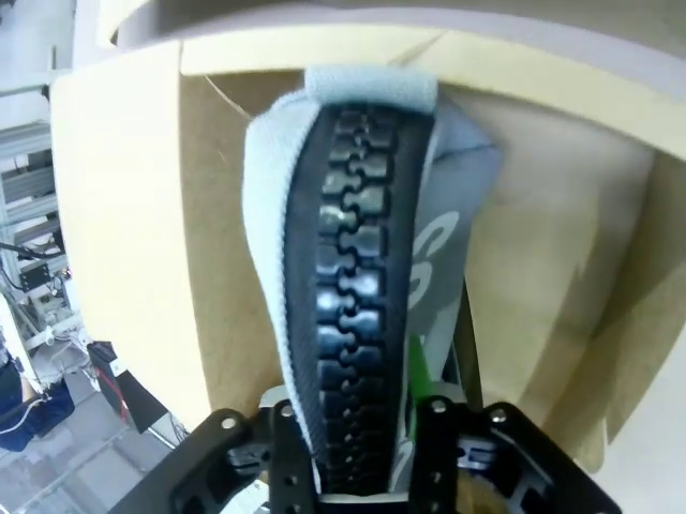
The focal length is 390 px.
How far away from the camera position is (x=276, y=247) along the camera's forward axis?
75mm

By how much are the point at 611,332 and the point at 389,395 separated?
12.7 centimetres

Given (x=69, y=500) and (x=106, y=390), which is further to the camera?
(x=69, y=500)

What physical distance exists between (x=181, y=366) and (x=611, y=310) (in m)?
0.229

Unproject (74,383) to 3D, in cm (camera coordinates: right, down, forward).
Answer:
(-259.2, 115.8, 296.2)

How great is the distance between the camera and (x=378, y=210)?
68 millimetres

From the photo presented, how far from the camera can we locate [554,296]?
6.77 inches

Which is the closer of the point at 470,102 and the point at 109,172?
the point at 470,102

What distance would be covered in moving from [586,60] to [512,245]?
0.096 m

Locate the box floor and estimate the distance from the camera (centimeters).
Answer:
(557,258), 16.5 centimeters

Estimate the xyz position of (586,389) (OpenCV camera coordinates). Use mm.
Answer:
(115, 59, 150)

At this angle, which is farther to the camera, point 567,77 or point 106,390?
point 106,390

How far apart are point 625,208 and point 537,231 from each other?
0.045m

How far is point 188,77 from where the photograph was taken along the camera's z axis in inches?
5.16

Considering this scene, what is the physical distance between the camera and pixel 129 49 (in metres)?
0.246

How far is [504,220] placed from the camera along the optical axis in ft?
0.563

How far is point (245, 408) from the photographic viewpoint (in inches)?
9.29

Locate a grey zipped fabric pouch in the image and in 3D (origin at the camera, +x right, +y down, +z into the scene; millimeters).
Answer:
[354,246], at (2, -3, 70)

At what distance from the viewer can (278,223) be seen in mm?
73
